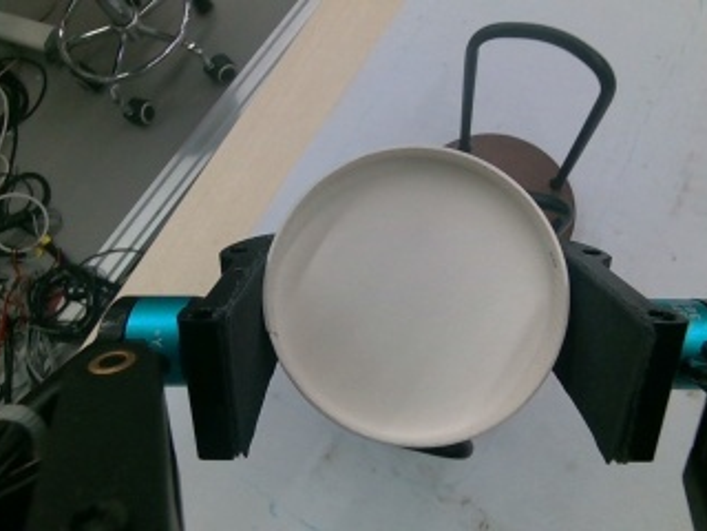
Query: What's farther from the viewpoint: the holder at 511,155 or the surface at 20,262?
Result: surface at 20,262
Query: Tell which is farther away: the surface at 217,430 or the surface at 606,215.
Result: surface at 606,215
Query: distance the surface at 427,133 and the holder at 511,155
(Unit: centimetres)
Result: 6.2
